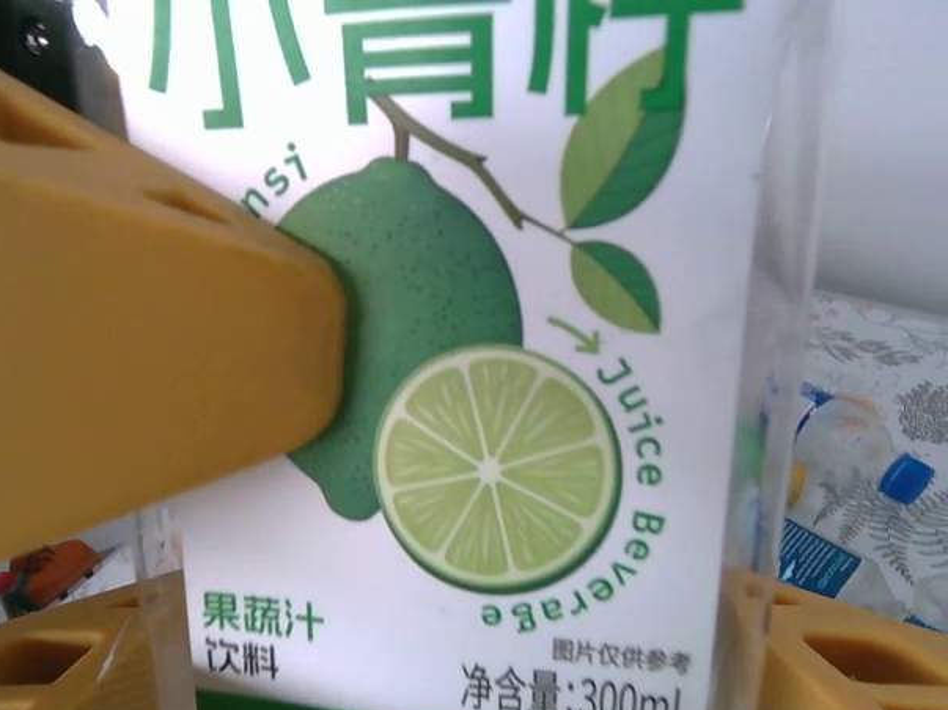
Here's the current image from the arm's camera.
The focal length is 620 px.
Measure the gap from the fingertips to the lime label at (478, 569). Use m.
0.039 m
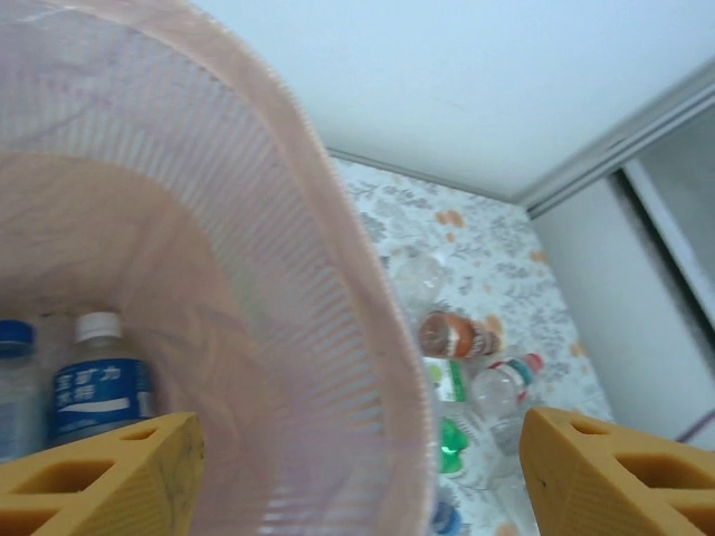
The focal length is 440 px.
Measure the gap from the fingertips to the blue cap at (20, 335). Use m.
0.325 m
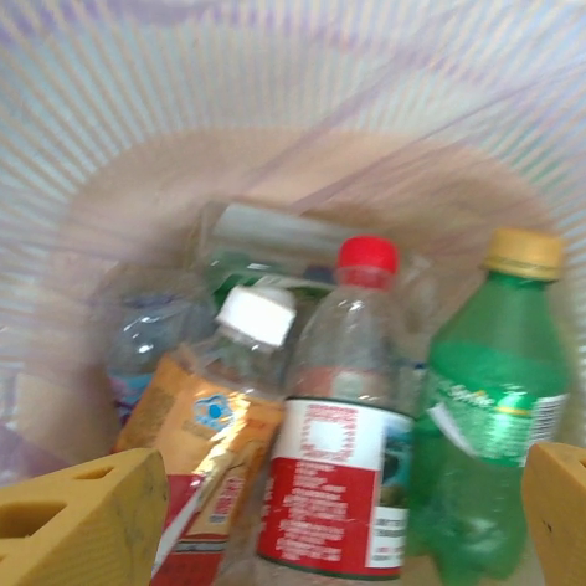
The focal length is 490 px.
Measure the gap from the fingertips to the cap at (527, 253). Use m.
0.145 m
